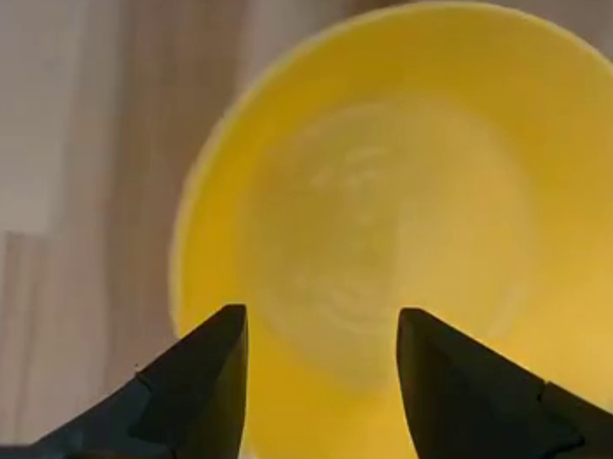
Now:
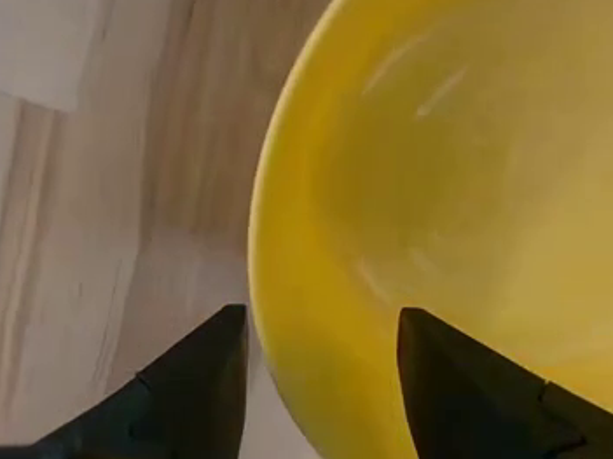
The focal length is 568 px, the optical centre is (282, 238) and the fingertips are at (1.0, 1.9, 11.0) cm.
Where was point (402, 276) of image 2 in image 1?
[310, 323]
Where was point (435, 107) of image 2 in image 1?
[324, 180]
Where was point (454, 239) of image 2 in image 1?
[343, 293]
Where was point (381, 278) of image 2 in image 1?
[294, 325]
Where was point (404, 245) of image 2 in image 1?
[305, 302]
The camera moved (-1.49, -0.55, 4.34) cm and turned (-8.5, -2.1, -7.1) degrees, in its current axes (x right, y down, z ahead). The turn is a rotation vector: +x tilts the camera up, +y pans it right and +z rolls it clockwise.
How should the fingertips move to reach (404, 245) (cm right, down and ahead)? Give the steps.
Match in image 1: (305, 302)
Lens distortion: small
Corrected for the turn = (305, 302) rotated by (8.5, 2.1, 7.1) degrees = (323, 221)
Disparity in x = 323 - 404 = -81 px
Pixels from centre = 323 - 282 = 41 px
Depth = (focal length * move right - pixels from centre * move ahead) / disparity = (568 * (-1.49) - 41 * 4.34) / (-81) = (-846.32 - 177.94) / (-81) = -1024.26 / (-81) = 12.6 cm
Right of the camera = (x - centre x) * depth / focal length = (404 - 282) * 12.6 / 568 = 2.7 cm
Down from the camera = (y - centre y) * depth / focal length = (245 - 238) * 12.6 / 568 = 0.2 cm
From the fingertips = (right, down, depth) - fingertips = (2.7, 0.2, 12.6) - (1.0, 1.9, 11.0) = (1.7, -1.7, 1.6) cm
Would closing now pinch that exact spot? no
